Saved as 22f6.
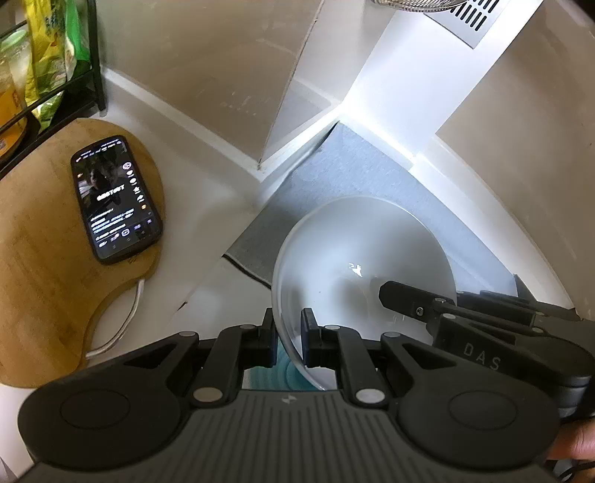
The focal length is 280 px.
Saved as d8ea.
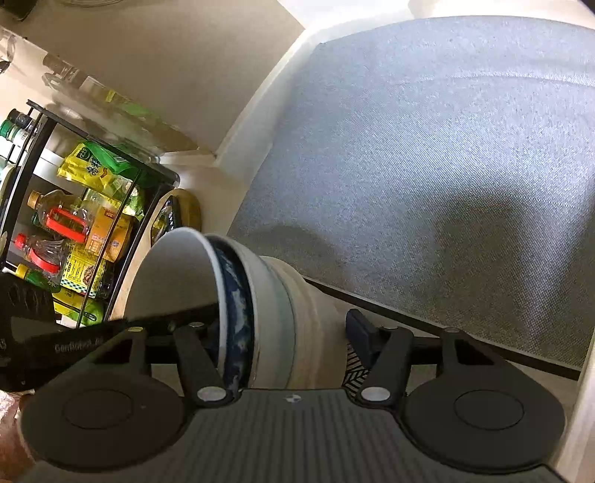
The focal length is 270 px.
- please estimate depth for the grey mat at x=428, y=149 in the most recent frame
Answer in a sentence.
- The depth is 0.174 meters.
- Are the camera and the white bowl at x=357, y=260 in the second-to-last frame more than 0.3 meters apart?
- No
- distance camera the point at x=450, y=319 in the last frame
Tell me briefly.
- About 0.126 meters.
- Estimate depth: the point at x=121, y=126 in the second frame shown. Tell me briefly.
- About 0.435 meters from the camera.
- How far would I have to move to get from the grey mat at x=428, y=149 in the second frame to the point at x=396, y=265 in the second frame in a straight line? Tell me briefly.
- Roughly 0.090 meters.
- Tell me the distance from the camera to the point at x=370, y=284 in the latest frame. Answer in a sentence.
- That's 0.167 meters.
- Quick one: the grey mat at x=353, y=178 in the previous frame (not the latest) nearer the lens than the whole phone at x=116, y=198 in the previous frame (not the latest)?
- No
